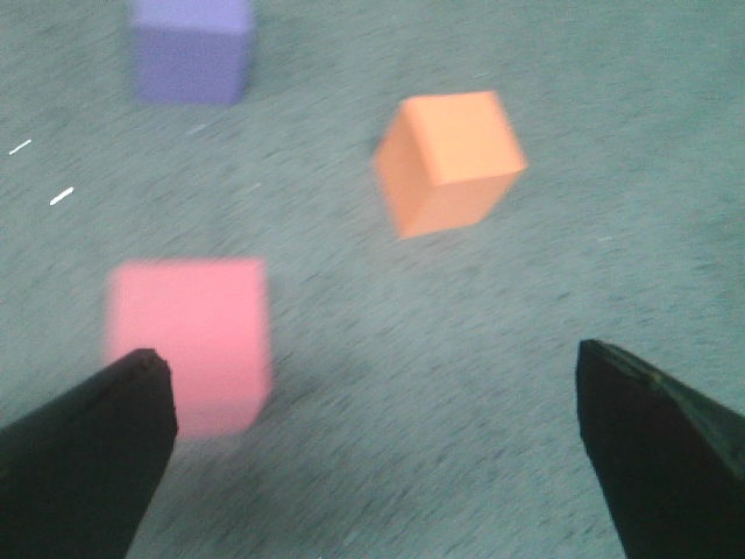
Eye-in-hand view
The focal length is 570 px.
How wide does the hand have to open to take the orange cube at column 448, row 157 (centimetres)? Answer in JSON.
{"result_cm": 9.0}
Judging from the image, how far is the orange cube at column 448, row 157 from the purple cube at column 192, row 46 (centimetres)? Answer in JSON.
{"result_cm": 15.7}
